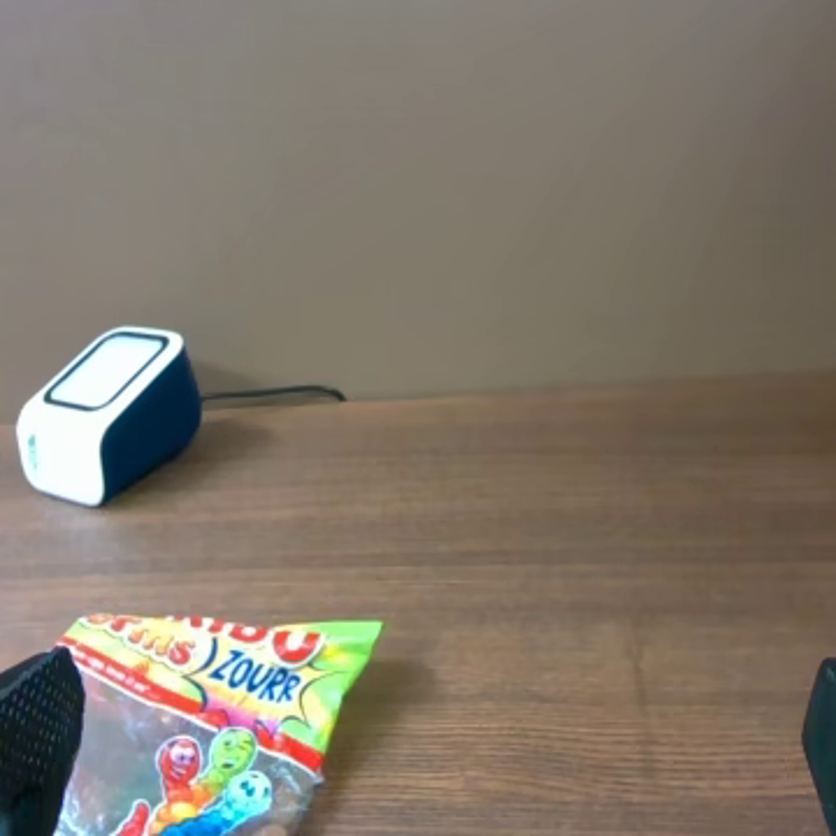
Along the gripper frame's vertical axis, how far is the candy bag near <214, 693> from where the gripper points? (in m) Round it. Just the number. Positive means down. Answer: 0.15
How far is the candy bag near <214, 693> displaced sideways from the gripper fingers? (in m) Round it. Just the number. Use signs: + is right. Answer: -0.09
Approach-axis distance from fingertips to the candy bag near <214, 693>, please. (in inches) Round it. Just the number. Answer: 6
